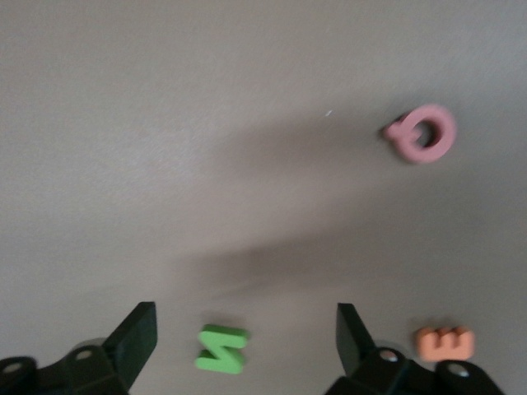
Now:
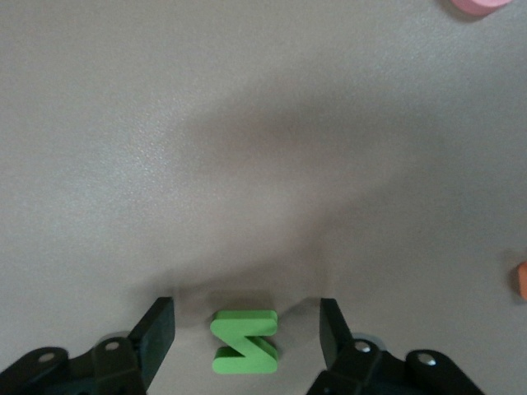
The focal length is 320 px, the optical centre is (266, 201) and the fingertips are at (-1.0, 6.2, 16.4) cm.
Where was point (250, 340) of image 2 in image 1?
[225, 348]
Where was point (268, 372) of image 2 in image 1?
[233, 373]
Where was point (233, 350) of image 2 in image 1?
[211, 354]
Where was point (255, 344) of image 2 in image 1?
[228, 352]
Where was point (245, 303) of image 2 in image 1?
[226, 322]
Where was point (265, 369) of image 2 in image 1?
[231, 371]
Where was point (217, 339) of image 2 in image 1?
[201, 344]
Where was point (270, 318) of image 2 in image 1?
[241, 336]
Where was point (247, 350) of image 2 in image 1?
[221, 355]
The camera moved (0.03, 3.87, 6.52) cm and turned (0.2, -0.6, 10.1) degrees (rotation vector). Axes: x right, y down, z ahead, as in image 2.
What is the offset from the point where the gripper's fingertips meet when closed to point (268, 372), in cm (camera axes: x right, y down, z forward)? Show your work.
Same point in image 1: (233, 373)
Lens distortion: small
Corrected for the turn = (233, 373) rotated by (-0.2, 0.6, -10.1) degrees = (267, 377)
Parallax in y = 377 − 372 = 5 px, too small to triangulate
Estimated depth ≈ 15.8 cm
Right of the camera = (x − centre x) × depth / focal length = (268 − 266) × 15.8 / 320 = 0.1 cm
Down from the camera = (y − centre y) × depth / focal length = (372 − 201) × 15.8 / 320 = 8.4 cm
From the fingertips = (right, down, depth) − fingertips = (0.1, 8.4, 15.8) − (-1.0, 6.2, 16.4) = (1.1, 2.2, -0.6) cm
If I closed now, would that point be between the fingertips? no
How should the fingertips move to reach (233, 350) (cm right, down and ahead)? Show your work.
Same point in image 1: (211, 354)
Lens distortion: small, but the parallax is too slight for a reliable depth
Estimated depth ≈ 16.0 cm
Right of the camera = (x − centre x) × depth / focal length = (233 − 266) × 16.0 / 320 = -1.6 cm
Down from the camera = (y − centre y) × depth / focal length = (350 − 201) × 16.0 / 320 = 7.5 cm
From the fingertips = (right, down, depth) − fingertips = (-1.6, 7.5, 16.0) − (-1.0, 6.2, 16.4) = (-0.6, 1.3, -0.4) cm
If I closed now, would that point be between the fingertips? maybe
